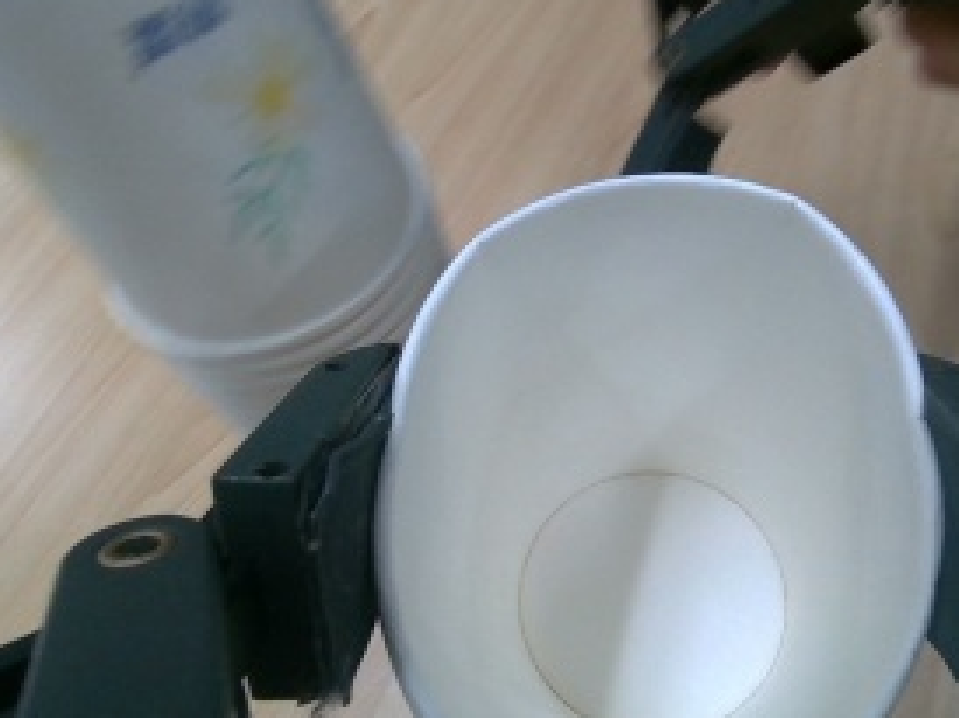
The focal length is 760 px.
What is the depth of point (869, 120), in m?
0.306
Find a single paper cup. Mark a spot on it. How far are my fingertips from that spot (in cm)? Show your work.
Where the fingertips would meet: pixel (652, 460), depth ≈ 11.4 cm
Single paper cup: pixel (659, 516), depth ≈ 13.6 cm
Ahead = object depth - fingertip depth = 13.6 - 11.4 = 2.2 cm
Right of the fingertips ≈ 0.3 cm
Down from the fingertips ≈ 1.2 cm
Straight-line distance = √(ahead² + right² + down²) = √(2.2² + 0.3² + 1.2²) = 2.5 cm
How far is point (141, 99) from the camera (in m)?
0.111
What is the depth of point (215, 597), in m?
0.065
